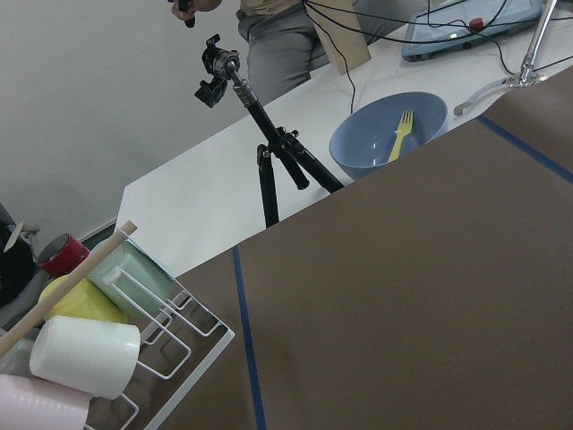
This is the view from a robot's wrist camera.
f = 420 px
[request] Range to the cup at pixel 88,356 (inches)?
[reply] 15.7 inches
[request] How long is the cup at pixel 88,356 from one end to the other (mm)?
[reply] 98 millimetres
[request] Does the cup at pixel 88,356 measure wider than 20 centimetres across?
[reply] no
